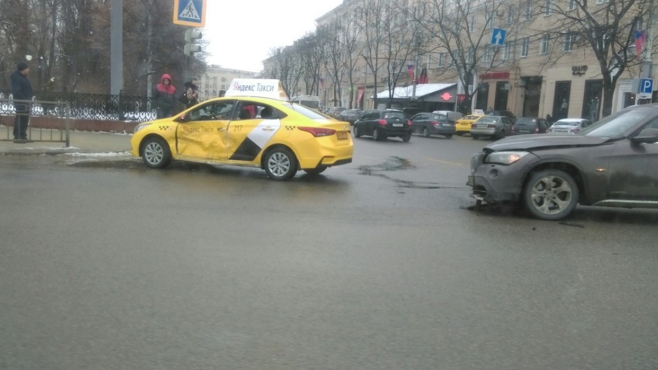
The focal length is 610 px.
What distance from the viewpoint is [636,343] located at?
4013 mm

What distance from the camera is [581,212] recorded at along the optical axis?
8.80 metres

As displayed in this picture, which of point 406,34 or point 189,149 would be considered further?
point 406,34

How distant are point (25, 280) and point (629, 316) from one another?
4.66 m

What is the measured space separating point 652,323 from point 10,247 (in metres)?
5.53

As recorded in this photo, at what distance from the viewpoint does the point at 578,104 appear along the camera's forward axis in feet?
134

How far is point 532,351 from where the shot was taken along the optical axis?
3.85 m

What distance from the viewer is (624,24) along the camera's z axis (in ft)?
93.0

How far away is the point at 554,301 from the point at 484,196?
369cm

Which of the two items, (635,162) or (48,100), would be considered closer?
(635,162)

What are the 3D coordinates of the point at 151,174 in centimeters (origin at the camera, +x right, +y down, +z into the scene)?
(-331, -20, 1147)

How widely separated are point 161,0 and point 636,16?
29.4 m

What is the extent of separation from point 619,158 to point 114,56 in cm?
1665

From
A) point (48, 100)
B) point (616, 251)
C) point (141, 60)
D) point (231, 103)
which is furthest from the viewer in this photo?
point (141, 60)

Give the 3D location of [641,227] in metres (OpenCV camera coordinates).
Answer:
(4.05, 0.54, 7.90)

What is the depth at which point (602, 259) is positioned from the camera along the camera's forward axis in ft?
20.1

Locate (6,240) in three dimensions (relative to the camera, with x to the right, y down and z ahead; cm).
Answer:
(-318, 55, 608)

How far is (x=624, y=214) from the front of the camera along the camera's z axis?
8878mm

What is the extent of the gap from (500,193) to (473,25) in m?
46.3

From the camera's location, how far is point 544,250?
6.42 meters

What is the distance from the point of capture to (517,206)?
8.97m

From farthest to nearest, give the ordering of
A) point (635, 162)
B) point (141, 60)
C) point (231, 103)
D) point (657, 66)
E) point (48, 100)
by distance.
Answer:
point (141, 60)
point (657, 66)
point (48, 100)
point (231, 103)
point (635, 162)

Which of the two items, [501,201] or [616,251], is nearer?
[616,251]
